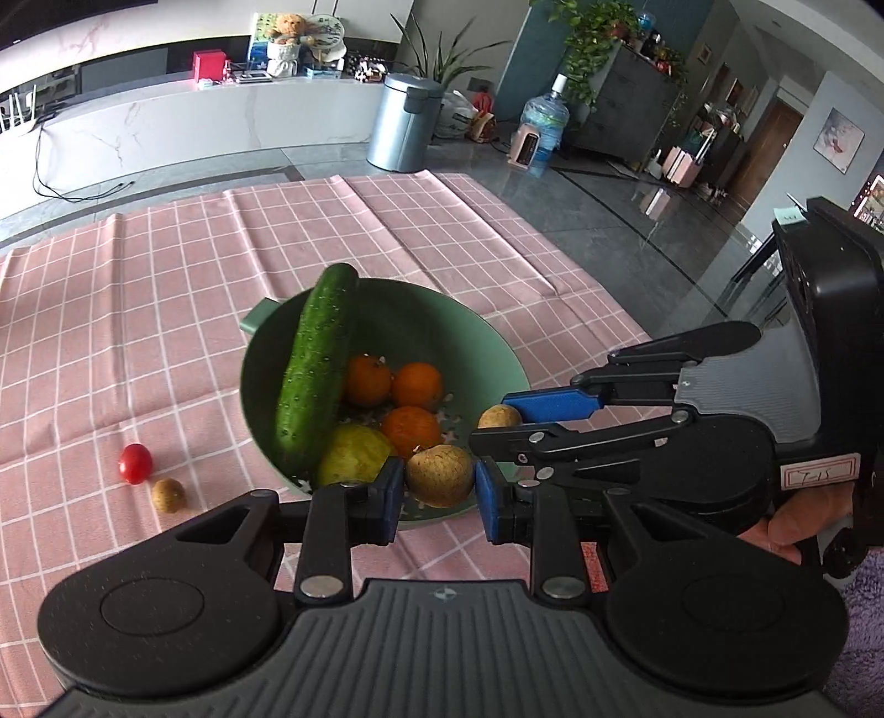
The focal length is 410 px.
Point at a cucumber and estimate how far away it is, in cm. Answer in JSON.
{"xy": [314, 377], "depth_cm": 23.2}
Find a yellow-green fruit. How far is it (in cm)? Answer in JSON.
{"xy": [357, 452], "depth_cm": 24.0}
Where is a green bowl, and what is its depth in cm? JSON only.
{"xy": [406, 322], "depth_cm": 34.3}
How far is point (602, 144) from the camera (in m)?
2.60
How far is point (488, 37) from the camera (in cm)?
178.0
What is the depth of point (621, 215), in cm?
212.1
